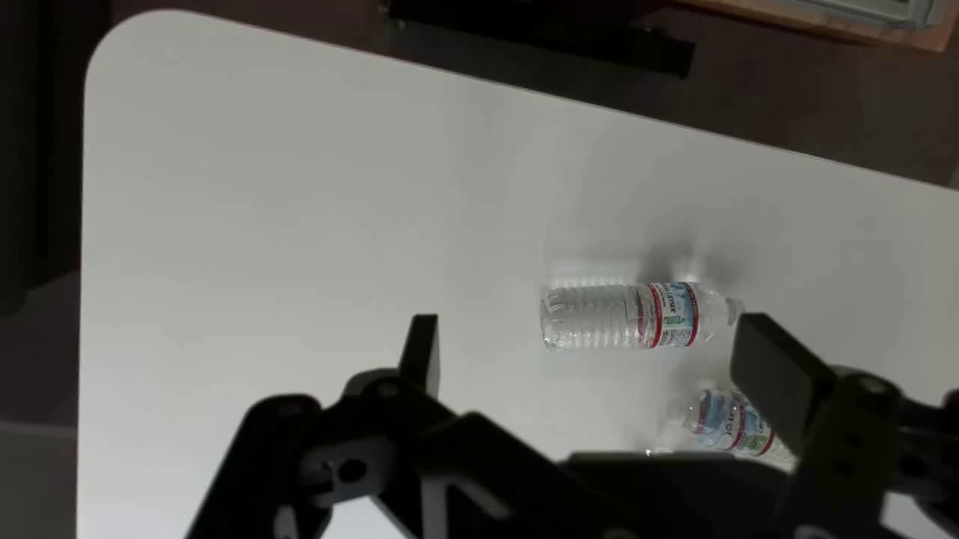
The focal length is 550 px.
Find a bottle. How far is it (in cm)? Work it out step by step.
Location: (647, 315)
Opposite edges: (541, 318), (741, 313)
Size in pixels = sqrt((741 - 541)^2 + (318 - 313)^2) = 200 px
True size ≈ 20.5 cm
Distance = focal length * true size / size in pixels = 550 * 20.5 / 200 = 56.4 cm
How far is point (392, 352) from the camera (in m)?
0.563
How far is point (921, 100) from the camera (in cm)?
144.0
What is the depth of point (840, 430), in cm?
9.4
